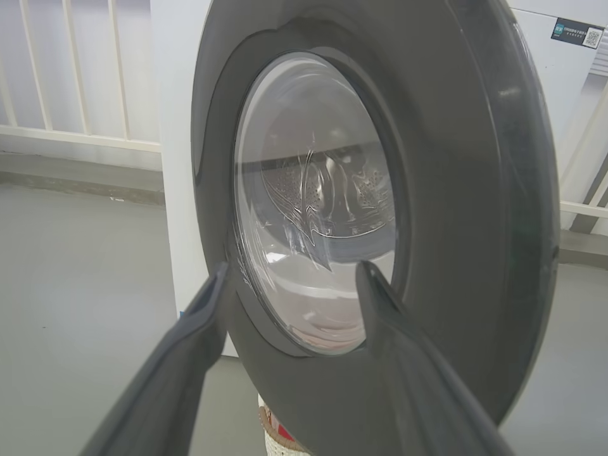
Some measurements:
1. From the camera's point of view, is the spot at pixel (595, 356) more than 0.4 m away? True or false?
True
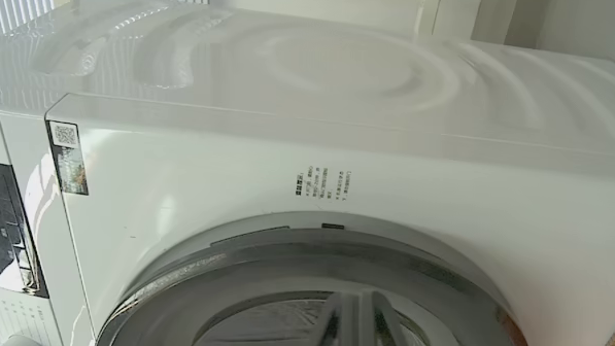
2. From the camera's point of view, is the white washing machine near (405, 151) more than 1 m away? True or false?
False
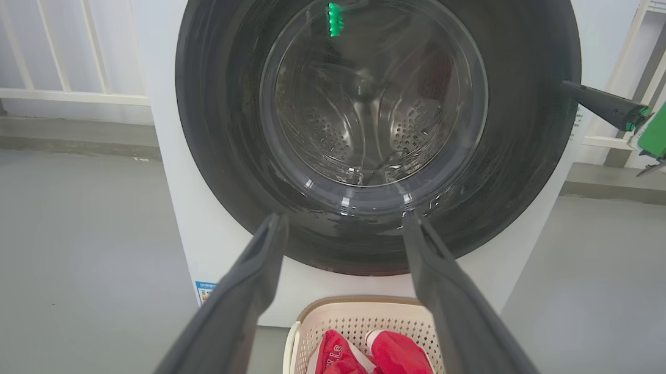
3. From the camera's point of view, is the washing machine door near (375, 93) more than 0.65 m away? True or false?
False
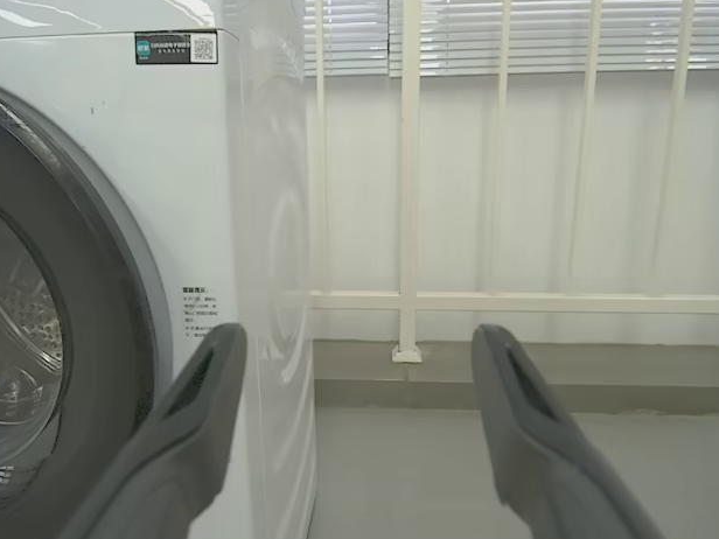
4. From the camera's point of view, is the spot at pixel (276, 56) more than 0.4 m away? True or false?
True
